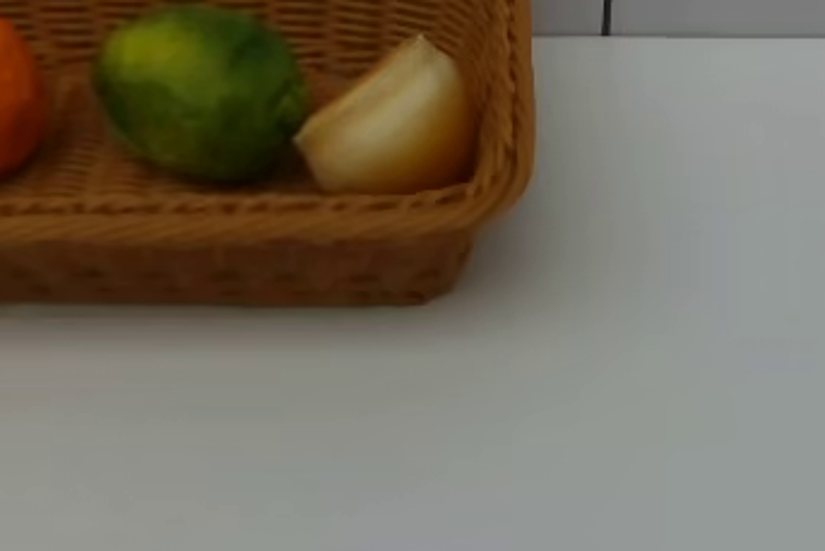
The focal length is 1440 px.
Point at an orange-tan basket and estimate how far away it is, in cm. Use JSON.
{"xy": [87, 227], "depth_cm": 48.3}
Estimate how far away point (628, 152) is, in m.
0.622
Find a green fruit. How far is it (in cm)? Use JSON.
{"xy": [200, 87], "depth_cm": 53.4}
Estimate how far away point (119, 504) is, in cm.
48.2
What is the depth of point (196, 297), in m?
0.540
